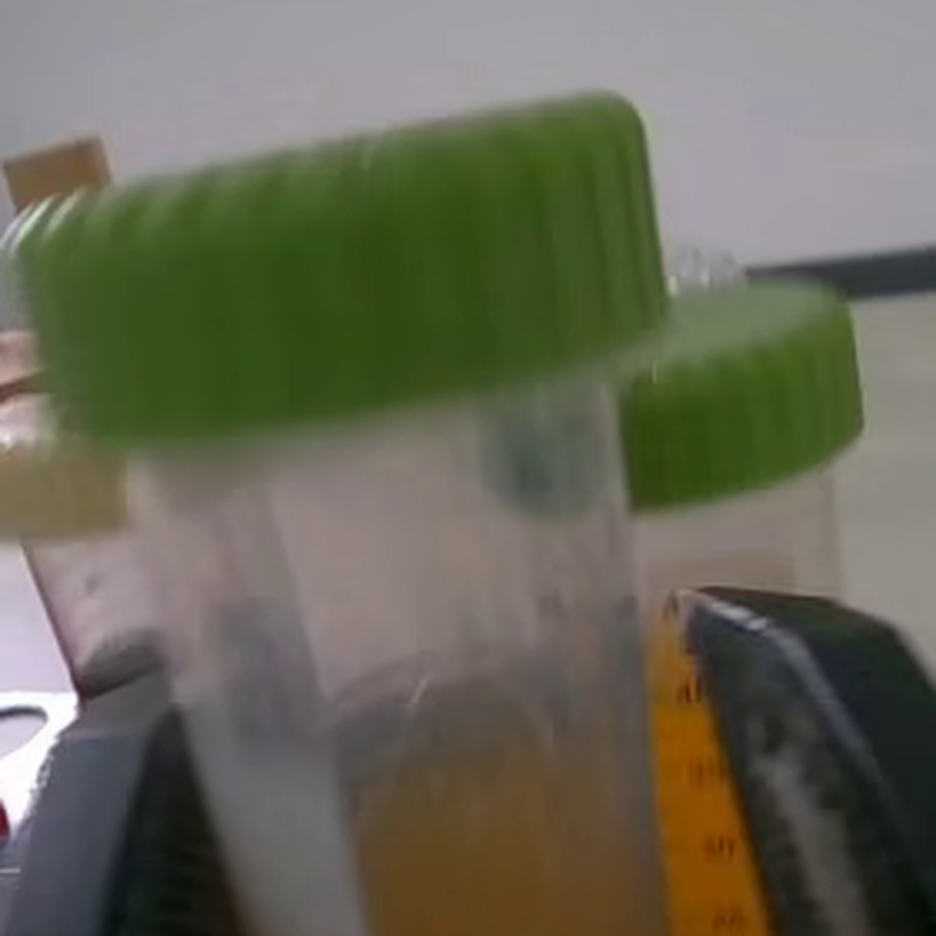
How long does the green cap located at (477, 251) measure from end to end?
0.034 metres
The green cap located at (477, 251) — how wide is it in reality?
0.013 metres
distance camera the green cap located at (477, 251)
0.065 metres
